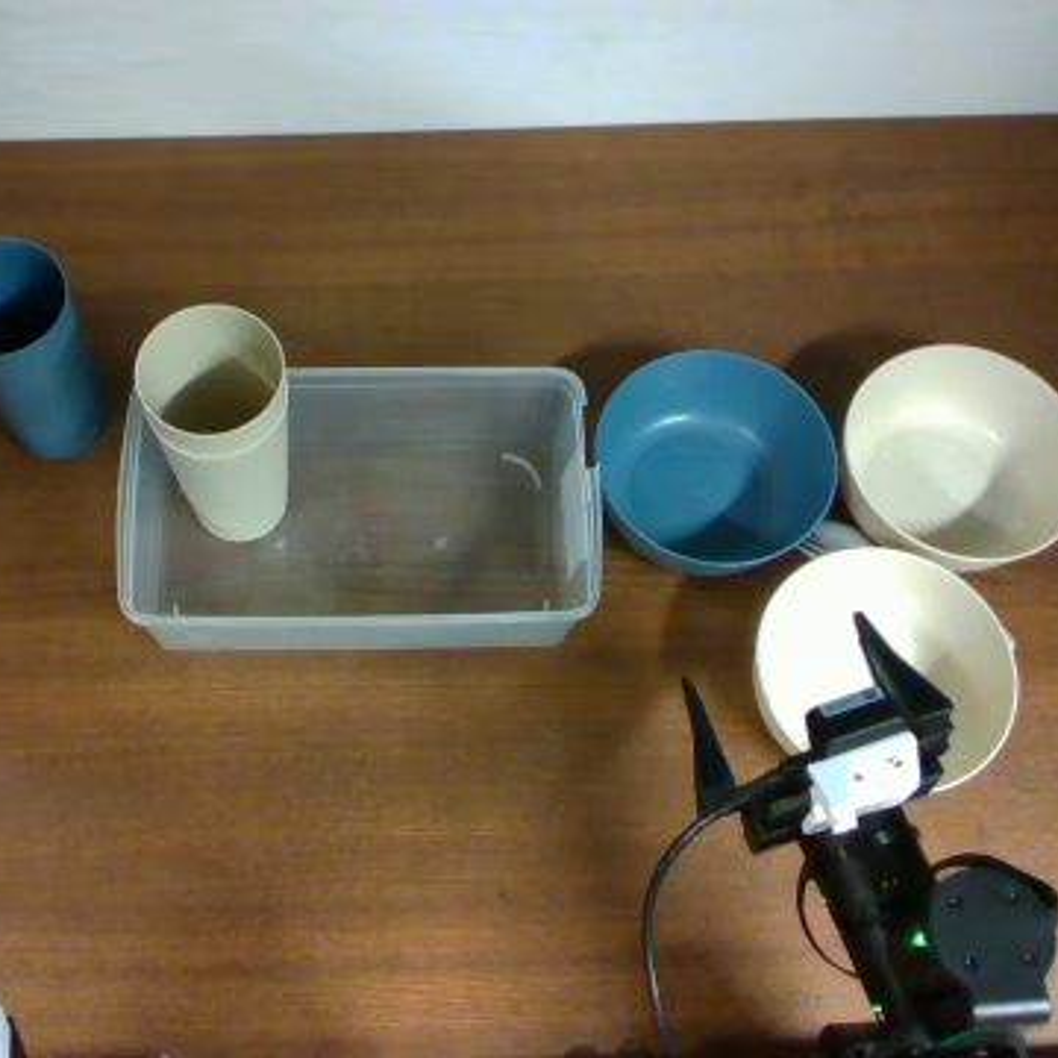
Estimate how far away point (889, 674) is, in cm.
72.6
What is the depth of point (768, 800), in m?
0.70
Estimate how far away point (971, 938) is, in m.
0.60
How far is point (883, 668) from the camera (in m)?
0.73
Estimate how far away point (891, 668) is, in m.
0.73
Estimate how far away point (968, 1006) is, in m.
0.59
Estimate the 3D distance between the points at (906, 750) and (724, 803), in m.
0.12
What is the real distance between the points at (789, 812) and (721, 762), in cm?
4.3
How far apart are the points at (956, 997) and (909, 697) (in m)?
0.16
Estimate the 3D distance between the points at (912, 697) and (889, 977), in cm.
14.3
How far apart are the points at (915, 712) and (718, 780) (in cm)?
10.8
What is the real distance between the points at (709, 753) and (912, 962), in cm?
14.6
